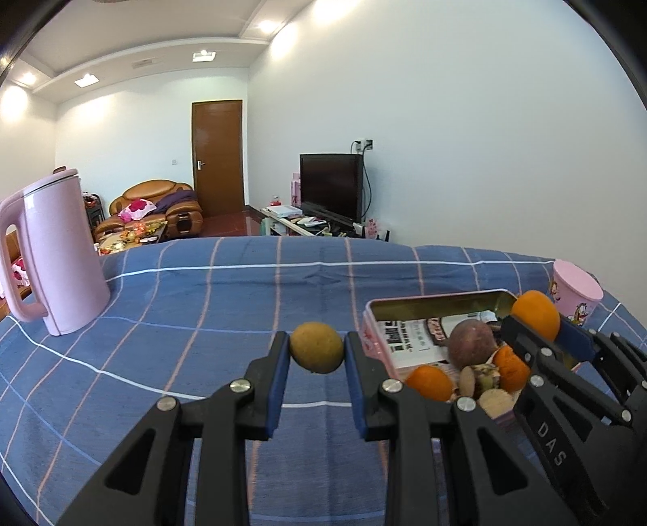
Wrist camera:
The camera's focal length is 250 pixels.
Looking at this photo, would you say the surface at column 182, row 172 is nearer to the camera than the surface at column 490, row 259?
no
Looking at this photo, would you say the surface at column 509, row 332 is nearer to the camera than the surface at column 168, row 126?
yes
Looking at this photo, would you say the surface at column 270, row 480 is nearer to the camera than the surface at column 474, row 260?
yes
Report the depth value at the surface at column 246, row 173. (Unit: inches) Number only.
154.2
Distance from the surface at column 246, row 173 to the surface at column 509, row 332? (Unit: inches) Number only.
173.9
